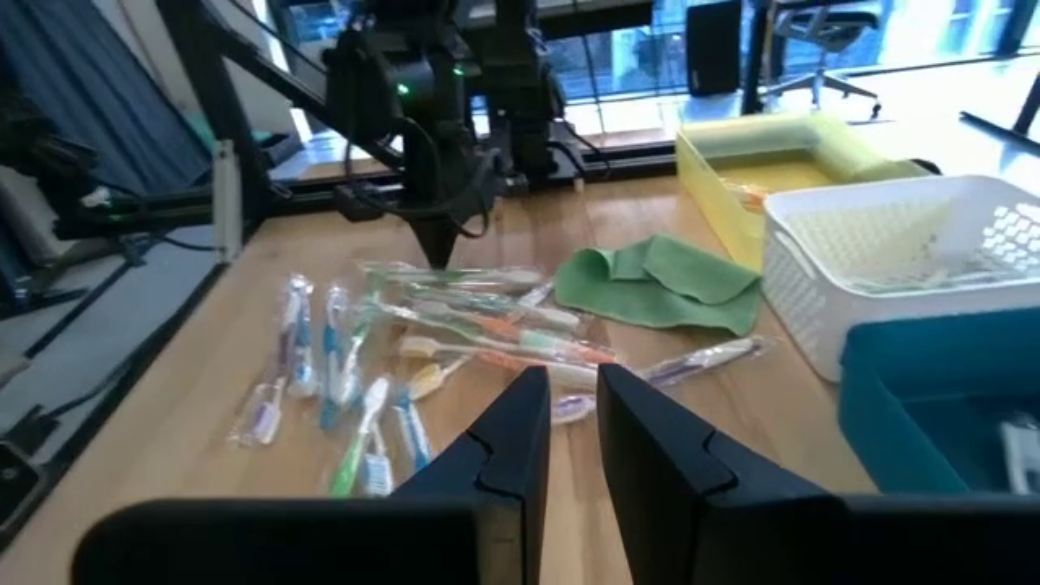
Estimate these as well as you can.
Tapping the white basket at pixel (904, 249) on its left edge sends it which way, toward the centre or away from the centre of the image?
away from the centre
Suppose the picture is shown in a mirror. Does the blue bin at pixel (940, 374) then appear on the right?
no
Suppose the right side of the image were blacked out. Would the part of the blue bin at pixel (940, 374) be hidden?
yes
